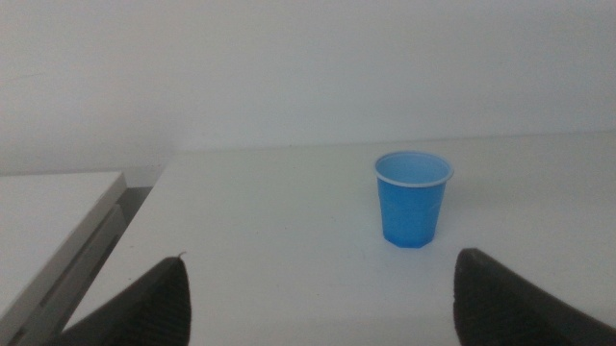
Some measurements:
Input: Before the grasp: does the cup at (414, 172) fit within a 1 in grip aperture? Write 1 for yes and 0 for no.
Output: 0
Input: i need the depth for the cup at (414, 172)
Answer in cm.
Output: About 42.5 cm.
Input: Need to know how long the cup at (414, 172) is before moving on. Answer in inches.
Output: close to 3.6 in
